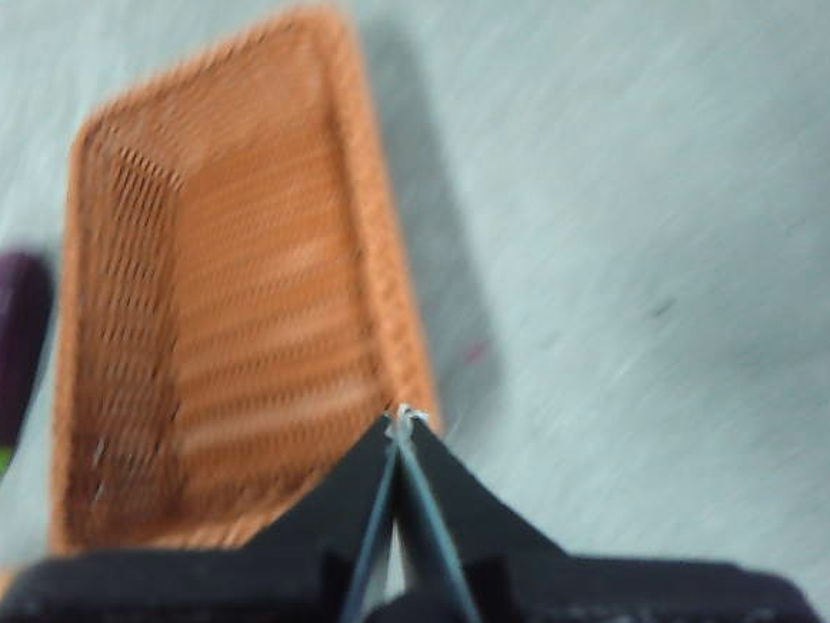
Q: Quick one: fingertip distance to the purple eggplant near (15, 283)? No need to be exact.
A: 0.39 metres
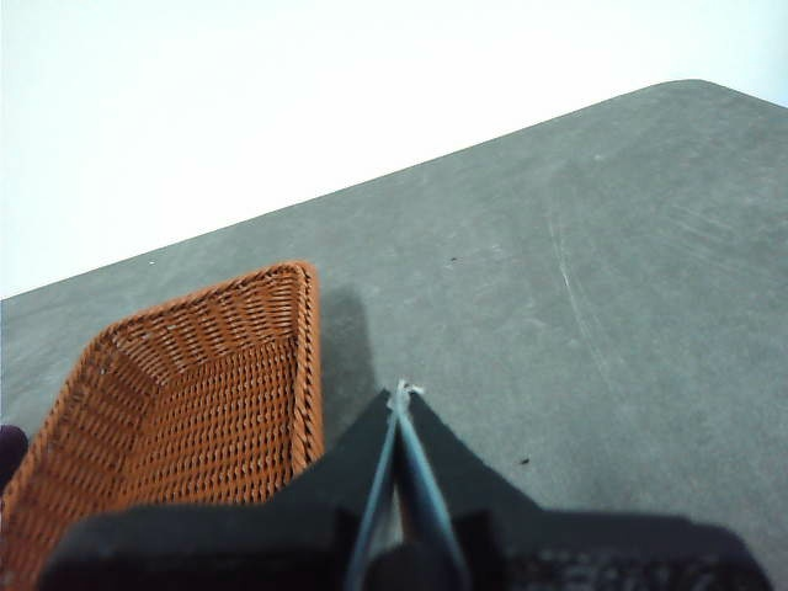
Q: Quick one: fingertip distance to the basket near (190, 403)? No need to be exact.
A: 0.35 metres
